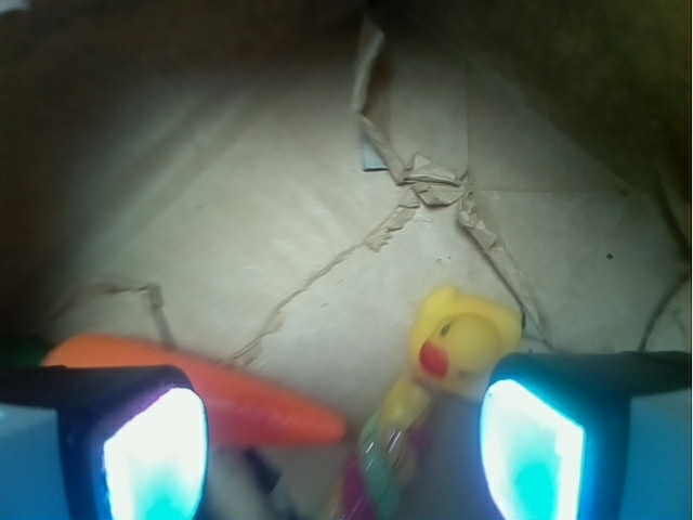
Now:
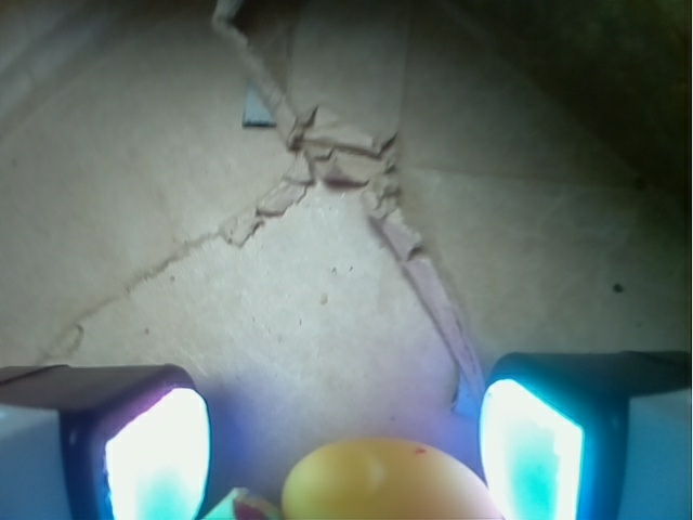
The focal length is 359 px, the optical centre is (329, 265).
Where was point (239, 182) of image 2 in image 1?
[369, 209]
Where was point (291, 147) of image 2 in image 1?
[400, 183]
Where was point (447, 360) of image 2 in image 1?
[514, 306]
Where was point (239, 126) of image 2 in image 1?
[361, 171]
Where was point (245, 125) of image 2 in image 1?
[365, 170]
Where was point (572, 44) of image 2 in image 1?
[577, 96]
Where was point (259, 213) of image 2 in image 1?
[388, 230]
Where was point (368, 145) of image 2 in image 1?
[453, 179]
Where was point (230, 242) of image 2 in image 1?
[370, 248]
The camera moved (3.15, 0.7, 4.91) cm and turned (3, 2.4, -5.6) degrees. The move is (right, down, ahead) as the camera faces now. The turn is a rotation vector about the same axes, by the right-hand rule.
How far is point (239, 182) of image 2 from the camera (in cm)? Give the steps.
Match in image 1: (369, 209)
Lens distortion: small
With the camera's turn undone = (369, 209) rotated by (-3, -2.4, 5.6) degrees = (358, 232)
Disparity in x = 358 - 239 = 119 px
Pixels from centre = 358 - 329 = 29 px
Depth = (focal length * move right - pixels from centre * move ahead) / disparity = (359 * 3.15 - 29 * 4.91) / 119 = (1130.85 - 142.39) / 119 = 988.46 / 119 = 8.3 cm
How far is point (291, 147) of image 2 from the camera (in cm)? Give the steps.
Match in image 1: (400, 183)
Lens distortion: small
With the camera's turn undone = (400, 183) rotated by (-3, -2.4, 5.6) degrees = (390, 210)
Disparity in x = 390 - 291 = 99 px
Pixels from centre = 390 - 329 = 61 px
Depth = (focal length * move right - pixels from centre * move ahead) / disparity = (359 * 3.15 - 61 * 4.91) / 99 = (1130.85 - 299.51) / 99 = 831.34 / 99 = 8.4 cm
